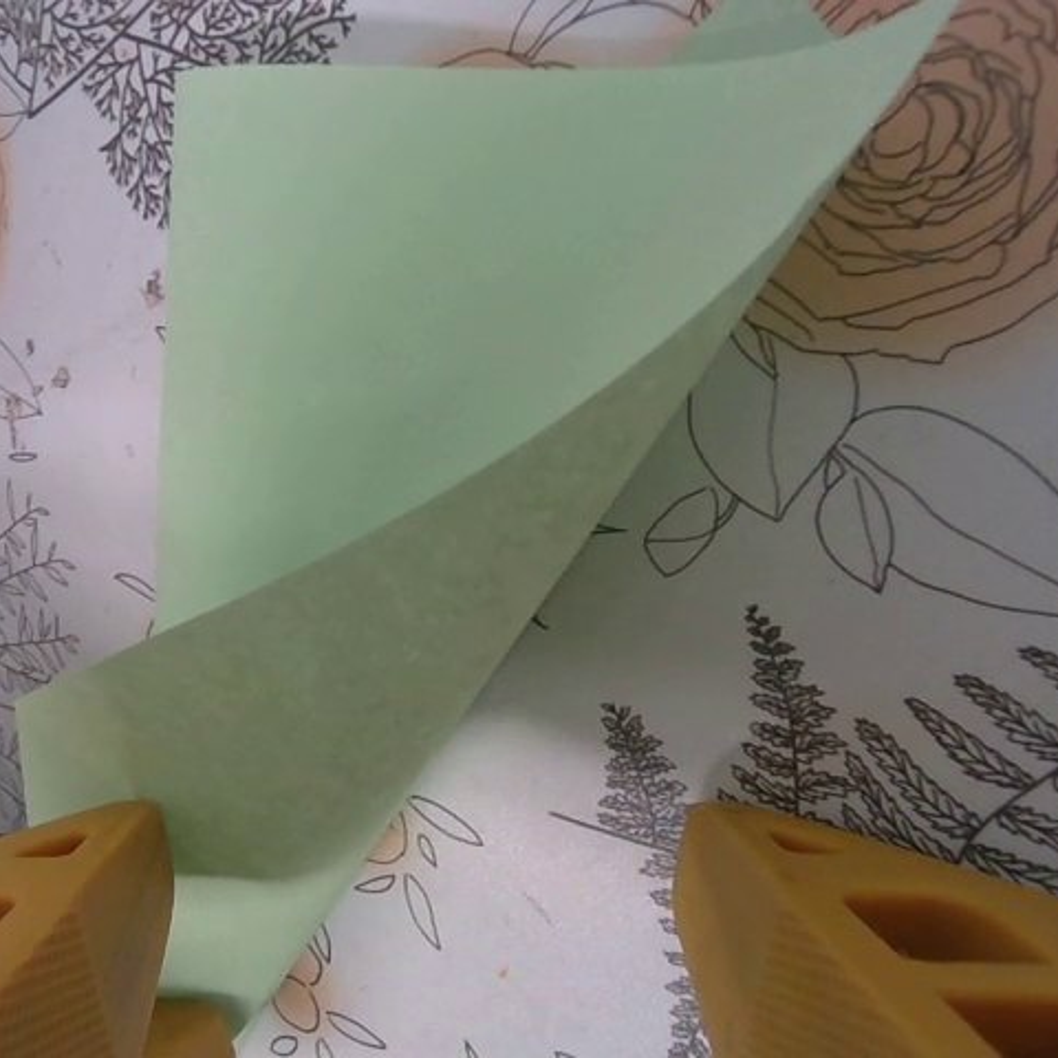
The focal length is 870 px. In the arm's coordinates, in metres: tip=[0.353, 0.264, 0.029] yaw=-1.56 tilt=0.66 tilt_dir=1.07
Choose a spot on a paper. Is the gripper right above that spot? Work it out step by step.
Paper: pixel (452, 287)
Spot straight below the gripper: (497, 790)
Offset right in the picture ≈ -0.001 m
Offset up in the picture ≈ 0.059 m
Picture right, in the arm's axes = (cos(yaw), sin(yaw)) = (cos(-1.56), sin(-1.56)) = (0.011, -1.000)
Picture up, in the arm's axes = (-sin(yaw), cos(yaw)) = (1.000, 0.011)
Move = offset right · picture right + offset up · picture up = -0.001 · (0.011, -1.000) + 0.059 · (1.000, 0.011) = (0.059, 0.002) m
New position = tip + move = (0.353, 0.264) + (0.059, 0.002) = (0.412, 0.266) m
Length of the move = √(0.059² + 0.002²) = 0.059 m
Lined up (within 0.02 m)? 0.059 ≥ 0.02, so no
